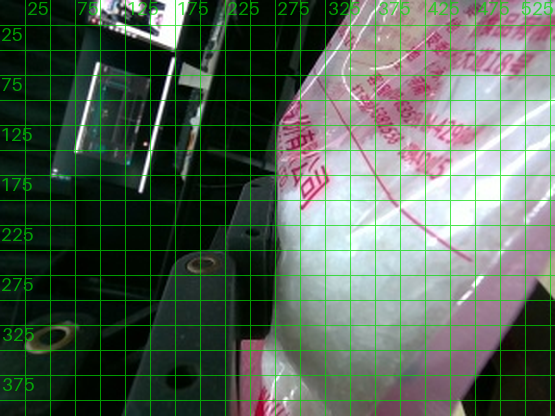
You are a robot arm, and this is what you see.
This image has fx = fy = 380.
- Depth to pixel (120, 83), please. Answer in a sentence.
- From the lens, pixel (120, 83) is about 156 centimetres away.
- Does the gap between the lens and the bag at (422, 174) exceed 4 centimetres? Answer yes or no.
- yes
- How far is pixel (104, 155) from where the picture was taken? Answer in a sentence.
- The depth of pixel (104, 155) is 160 centimetres.
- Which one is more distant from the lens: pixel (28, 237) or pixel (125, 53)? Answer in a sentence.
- In terms of distance to the camera, between pixel (28, 237) and pixel (125, 53) the larger belongs to pixel (28, 237).
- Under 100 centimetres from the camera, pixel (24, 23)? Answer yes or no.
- no
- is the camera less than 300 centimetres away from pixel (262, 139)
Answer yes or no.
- yes
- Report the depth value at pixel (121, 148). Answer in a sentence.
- Measured from the camera, pixel (121, 148) is 160 centimetres away.
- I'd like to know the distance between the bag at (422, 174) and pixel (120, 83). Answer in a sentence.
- The distance of the bag at (422, 174) from pixel (120, 83) is about 171 centimetres.
